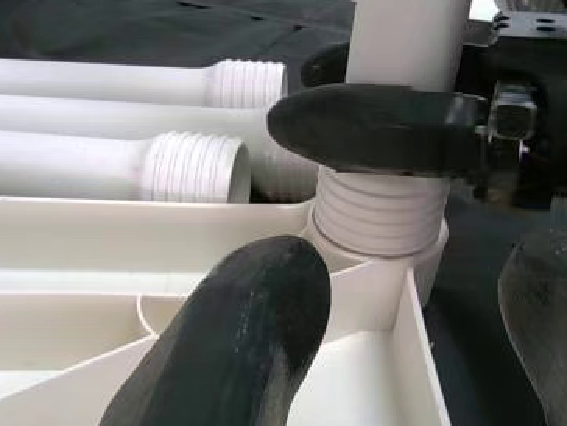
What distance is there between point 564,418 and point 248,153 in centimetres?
21.1

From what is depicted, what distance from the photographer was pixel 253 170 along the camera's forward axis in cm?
28.4

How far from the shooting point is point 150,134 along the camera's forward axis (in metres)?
0.293

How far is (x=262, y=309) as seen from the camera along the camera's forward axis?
7.3cm

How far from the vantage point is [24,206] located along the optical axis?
24.2 centimetres

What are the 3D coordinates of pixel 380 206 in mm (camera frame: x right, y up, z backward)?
(33, 2, -209)

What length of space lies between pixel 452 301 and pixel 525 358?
0.584 feet

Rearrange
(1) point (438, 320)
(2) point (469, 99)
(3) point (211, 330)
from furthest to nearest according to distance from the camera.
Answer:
(1) point (438, 320) > (2) point (469, 99) > (3) point (211, 330)

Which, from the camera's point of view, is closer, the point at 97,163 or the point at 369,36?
the point at 369,36

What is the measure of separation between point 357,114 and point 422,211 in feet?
0.150

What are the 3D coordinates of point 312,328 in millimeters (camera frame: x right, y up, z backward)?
(4, -16, -90)

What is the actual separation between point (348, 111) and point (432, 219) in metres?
0.054

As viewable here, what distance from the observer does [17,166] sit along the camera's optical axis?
0.896 feet

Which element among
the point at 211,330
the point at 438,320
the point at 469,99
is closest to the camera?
the point at 211,330

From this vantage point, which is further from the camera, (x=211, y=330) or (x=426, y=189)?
(x=426, y=189)

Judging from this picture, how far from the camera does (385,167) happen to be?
7.52 inches

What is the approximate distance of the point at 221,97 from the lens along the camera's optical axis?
32.4cm

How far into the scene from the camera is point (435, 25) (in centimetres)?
18.5

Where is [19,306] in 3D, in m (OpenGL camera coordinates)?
(-0.082, -0.030, -0.208)

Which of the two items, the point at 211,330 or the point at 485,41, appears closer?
the point at 211,330

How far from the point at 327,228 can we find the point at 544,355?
14.7 cm

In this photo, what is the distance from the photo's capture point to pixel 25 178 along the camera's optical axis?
0.892ft
